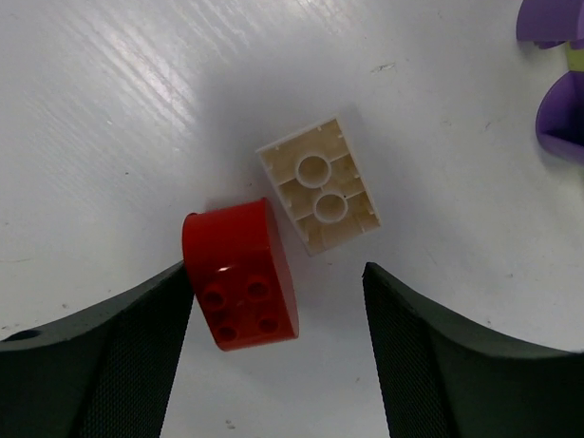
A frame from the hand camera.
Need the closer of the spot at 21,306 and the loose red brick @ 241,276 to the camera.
the loose red brick @ 241,276
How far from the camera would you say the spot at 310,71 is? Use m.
roughly 0.139 m
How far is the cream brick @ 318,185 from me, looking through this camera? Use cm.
roughly 13.6 cm
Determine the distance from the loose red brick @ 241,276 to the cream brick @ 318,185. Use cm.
roughly 4.3 cm
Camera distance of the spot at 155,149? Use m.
roughly 0.150 m
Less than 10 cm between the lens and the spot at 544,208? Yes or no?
no
